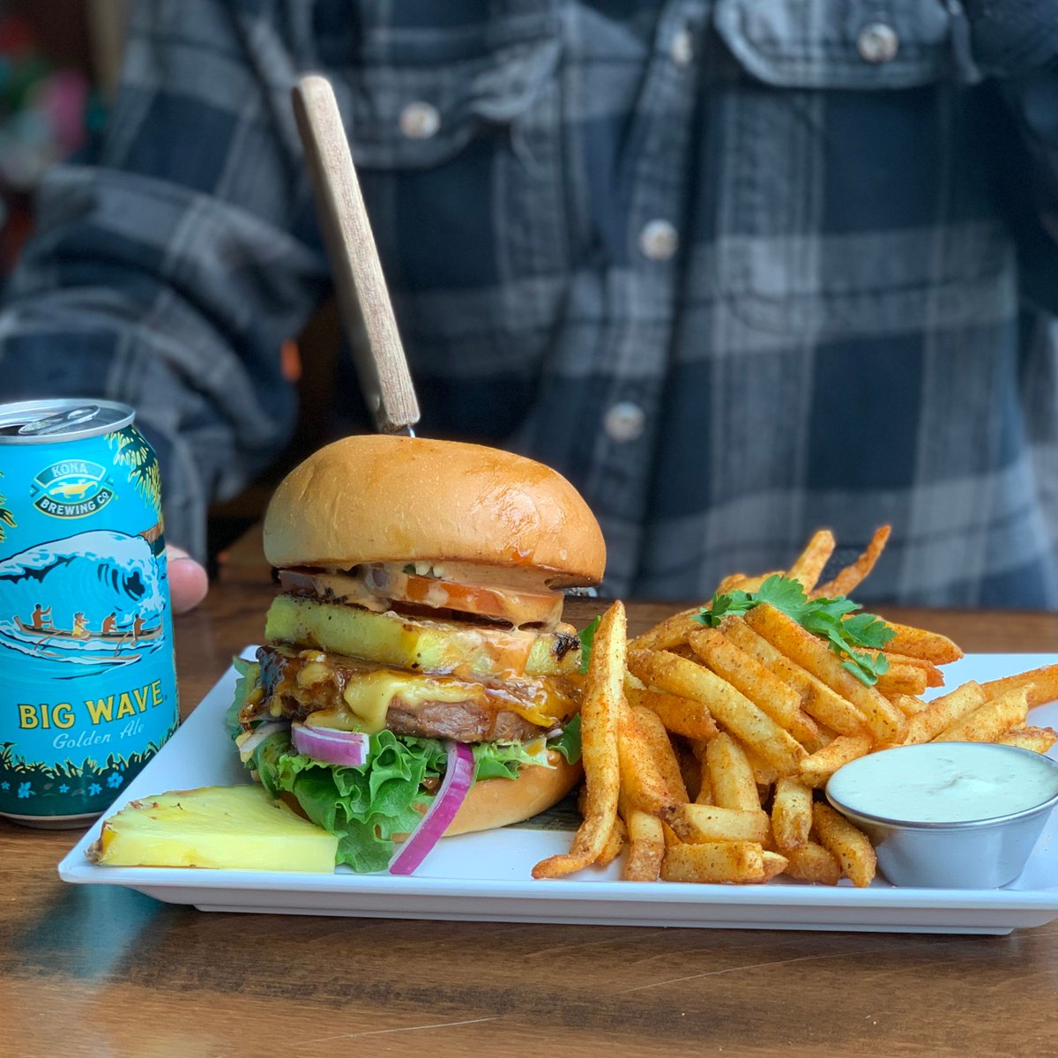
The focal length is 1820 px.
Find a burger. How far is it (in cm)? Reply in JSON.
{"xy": [419, 645], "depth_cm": 55.5}
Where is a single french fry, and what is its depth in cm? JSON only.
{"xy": [598, 747], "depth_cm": 53.4}
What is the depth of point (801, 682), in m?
0.555
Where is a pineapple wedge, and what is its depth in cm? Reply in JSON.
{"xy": [212, 834], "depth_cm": 51.8}
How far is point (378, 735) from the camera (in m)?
0.547
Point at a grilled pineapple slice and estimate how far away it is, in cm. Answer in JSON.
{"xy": [419, 641], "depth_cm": 55.5}
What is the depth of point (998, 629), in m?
0.728
